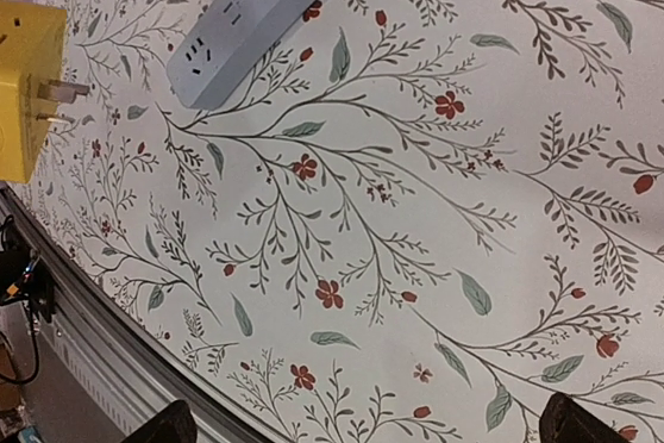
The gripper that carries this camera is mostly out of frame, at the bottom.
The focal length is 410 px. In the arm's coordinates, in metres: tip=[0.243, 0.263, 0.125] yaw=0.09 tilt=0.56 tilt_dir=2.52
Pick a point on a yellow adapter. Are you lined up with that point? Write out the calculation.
Yellow adapter: pixel (24, 91)
Going straight down, the gripper lands at: (465, 303)
Error right in the image ≈ -0.115 m
Error up in the image ≈ 0.100 m
Image right, in the arm's axes = (cos(yaw), sin(yaw)) = (cos(0.09), sin(0.09)) = (0.996, 0.090)
Image up, in the arm's axes = (-sin(yaw), cos(yaw)) = (-0.090, 0.996)
Move = error right × image right + error up × image up = -0.115 × (0.996, 0.090) + 0.100 × (-0.090, 0.996) = (-0.124, 0.089) m
Goal = tip + move = (0.243, 0.263) + (-0.124, 0.089) = (0.119, 0.352) m
Distance to move = √((-0.124)² + 0.089²) = 0.153 m
Lined up (within 0.02 m)? 0.153 ≥ 0.02, so no
